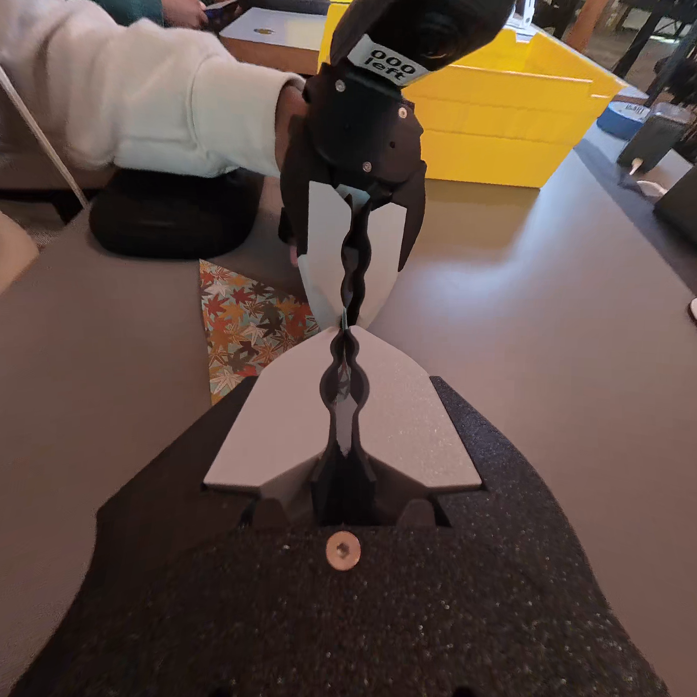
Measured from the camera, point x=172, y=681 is 3.7cm away.
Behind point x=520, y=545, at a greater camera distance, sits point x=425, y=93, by 21.8cm.
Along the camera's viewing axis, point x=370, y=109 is 16.8cm out.
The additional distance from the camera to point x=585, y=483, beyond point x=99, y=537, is 4.5cm.
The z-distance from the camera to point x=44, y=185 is 33.0cm.
